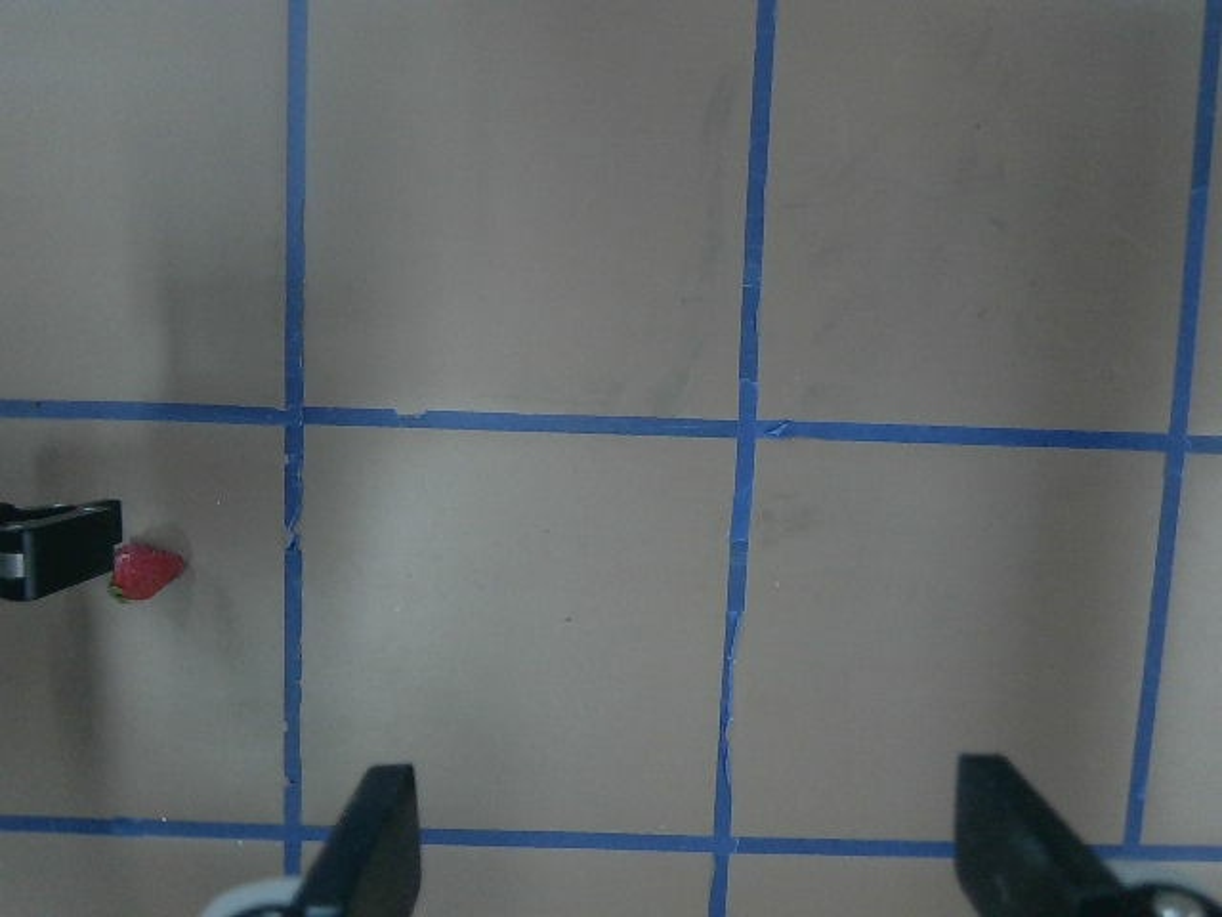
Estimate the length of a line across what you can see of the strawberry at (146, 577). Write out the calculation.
Physical size: about 2.7 cm
Edges: (143, 598), (152, 548)
Apparent size = sqrt((152 - 143)^2 + (598 - 548)^2) = 51 px
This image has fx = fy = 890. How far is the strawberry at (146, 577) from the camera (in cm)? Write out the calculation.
Distance = focal length * physical size / apparent size = 890 * 2.7 / 51 = 47.1 cm
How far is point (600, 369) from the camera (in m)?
0.476
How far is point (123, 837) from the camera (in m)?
0.500
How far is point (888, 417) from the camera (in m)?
0.481
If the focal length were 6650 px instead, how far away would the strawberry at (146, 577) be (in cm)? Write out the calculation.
Distance = focal length * physical size / apparent size = 6650 * 2.7 / 51 = 352.1 cm
